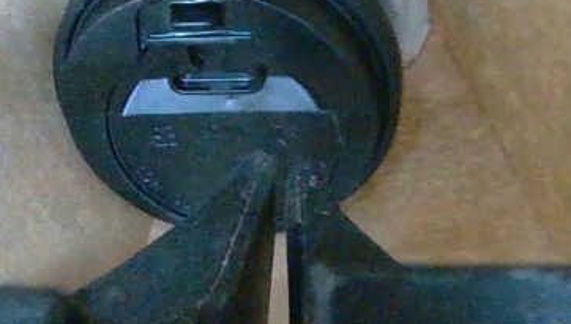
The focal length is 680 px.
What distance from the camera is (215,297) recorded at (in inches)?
3.16

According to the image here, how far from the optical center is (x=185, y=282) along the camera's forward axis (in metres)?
0.08

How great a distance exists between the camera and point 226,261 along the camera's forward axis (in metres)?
0.09

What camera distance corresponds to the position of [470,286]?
3.5 centimetres

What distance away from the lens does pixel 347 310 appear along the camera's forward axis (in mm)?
34
